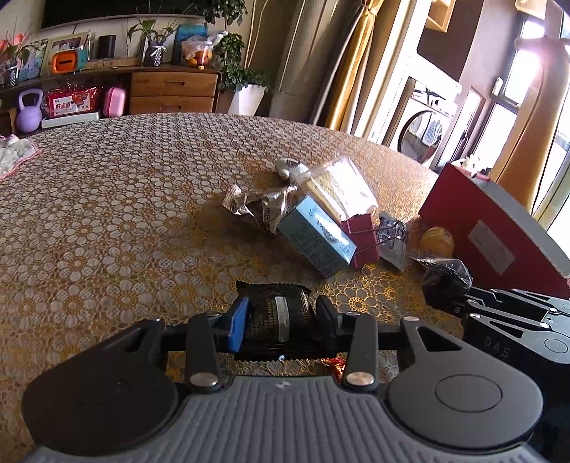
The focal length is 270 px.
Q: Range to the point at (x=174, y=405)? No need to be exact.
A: 2 inches
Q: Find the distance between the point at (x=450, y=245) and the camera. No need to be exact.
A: 11 inches
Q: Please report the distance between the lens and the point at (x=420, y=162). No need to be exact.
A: 74 inches
